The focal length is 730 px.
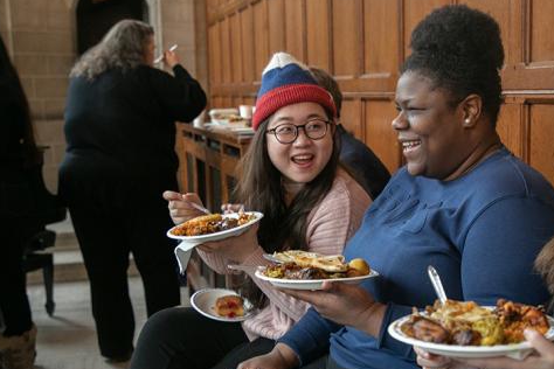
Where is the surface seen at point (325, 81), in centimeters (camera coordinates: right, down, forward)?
(17, -35, 248)

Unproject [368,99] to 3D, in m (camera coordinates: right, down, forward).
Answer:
(0.46, -0.42, 3.63)

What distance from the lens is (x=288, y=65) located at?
212 cm

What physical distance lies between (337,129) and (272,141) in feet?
0.87

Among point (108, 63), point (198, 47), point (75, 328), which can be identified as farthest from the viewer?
point (198, 47)

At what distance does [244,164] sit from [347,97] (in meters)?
1.81

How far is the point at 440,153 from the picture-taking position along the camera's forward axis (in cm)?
151

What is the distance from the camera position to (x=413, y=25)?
10.2 ft

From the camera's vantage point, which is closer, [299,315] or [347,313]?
[347,313]

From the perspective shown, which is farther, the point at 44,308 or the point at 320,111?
the point at 44,308

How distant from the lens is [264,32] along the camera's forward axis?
583cm

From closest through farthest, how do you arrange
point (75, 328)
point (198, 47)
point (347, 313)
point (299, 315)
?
point (347, 313)
point (299, 315)
point (75, 328)
point (198, 47)

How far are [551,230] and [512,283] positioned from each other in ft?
0.43

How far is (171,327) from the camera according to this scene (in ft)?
6.53

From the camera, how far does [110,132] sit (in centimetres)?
356

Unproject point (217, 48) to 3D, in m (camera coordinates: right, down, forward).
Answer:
(-0.62, -1.45, 7.83)

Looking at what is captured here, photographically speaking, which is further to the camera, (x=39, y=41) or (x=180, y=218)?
(x=39, y=41)

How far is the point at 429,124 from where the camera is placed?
1521 millimetres

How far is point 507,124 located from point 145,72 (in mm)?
1886

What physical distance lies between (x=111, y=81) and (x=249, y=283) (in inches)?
71.5

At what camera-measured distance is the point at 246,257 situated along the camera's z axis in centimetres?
191

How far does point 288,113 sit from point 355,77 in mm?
1787

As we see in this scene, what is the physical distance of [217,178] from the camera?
192 inches
